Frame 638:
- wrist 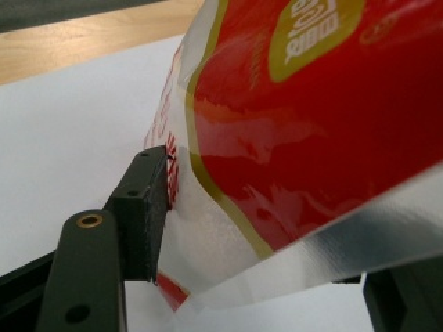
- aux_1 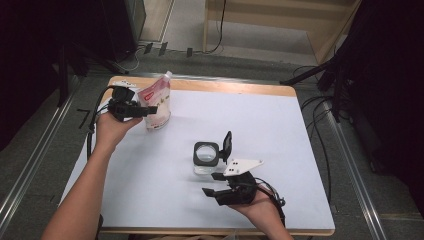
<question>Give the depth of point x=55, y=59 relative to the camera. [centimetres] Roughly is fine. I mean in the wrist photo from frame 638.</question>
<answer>27 cm.</answer>
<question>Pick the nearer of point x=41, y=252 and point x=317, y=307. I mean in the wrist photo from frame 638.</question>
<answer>Point x=41, y=252.</answer>
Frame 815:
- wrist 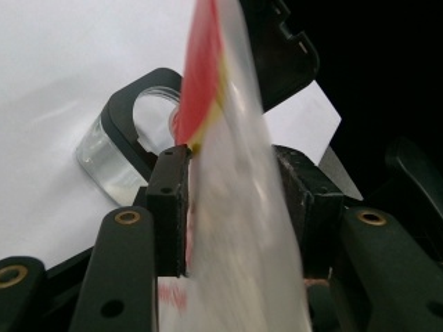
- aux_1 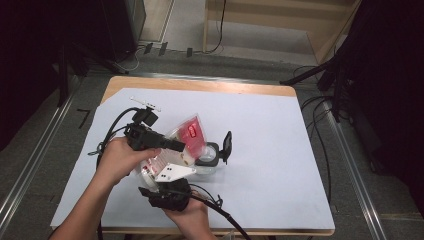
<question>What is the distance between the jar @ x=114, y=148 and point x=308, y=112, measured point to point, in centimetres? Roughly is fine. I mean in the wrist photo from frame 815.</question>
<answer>36 cm.</answer>
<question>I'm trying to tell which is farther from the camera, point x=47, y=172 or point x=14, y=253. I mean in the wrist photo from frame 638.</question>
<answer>Point x=47, y=172.</answer>
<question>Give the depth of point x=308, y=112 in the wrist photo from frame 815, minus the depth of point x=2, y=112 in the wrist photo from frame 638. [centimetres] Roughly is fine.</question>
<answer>27 cm.</answer>
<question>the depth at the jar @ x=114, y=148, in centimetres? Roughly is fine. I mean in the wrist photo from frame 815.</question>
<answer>19 cm.</answer>
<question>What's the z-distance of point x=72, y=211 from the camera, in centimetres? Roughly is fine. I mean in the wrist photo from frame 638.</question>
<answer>19 cm.</answer>
